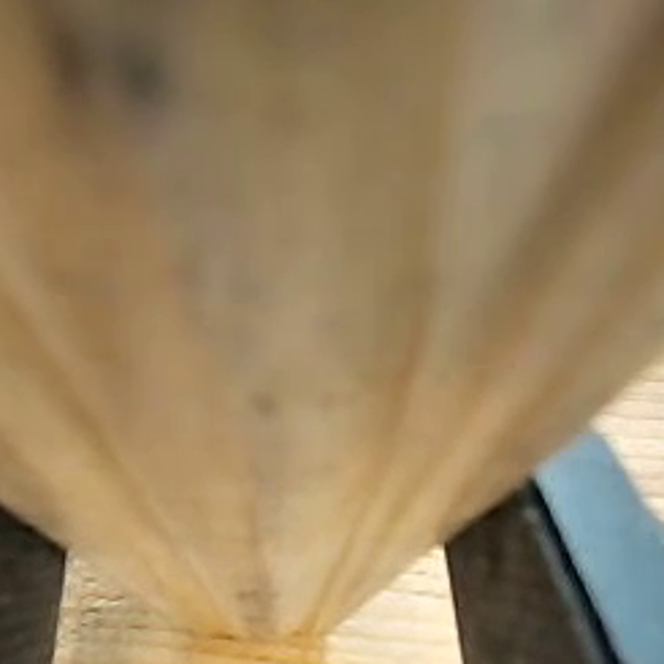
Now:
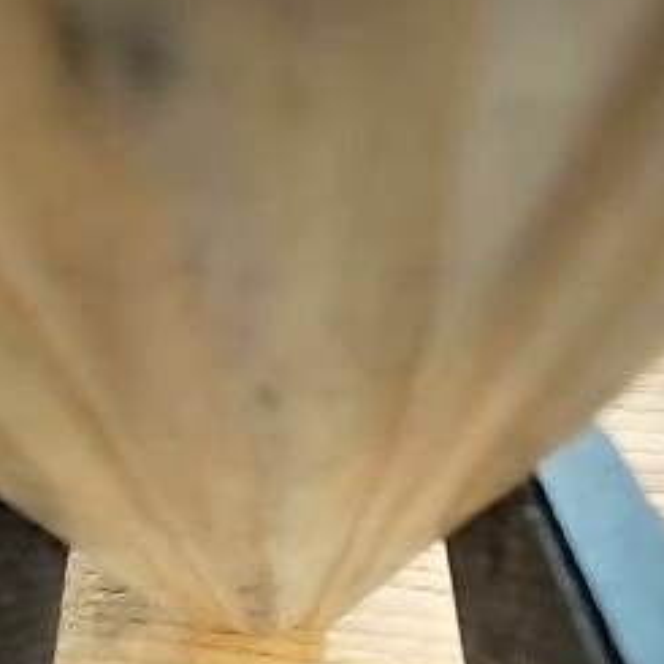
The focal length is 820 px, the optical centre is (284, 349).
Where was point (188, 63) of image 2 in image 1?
moved
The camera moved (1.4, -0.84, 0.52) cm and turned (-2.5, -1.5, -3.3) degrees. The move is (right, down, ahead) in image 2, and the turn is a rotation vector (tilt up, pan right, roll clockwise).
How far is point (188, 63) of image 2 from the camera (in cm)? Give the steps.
Match in image 1: it moved, so can't triangulate
Depth ≈ 4.0 cm
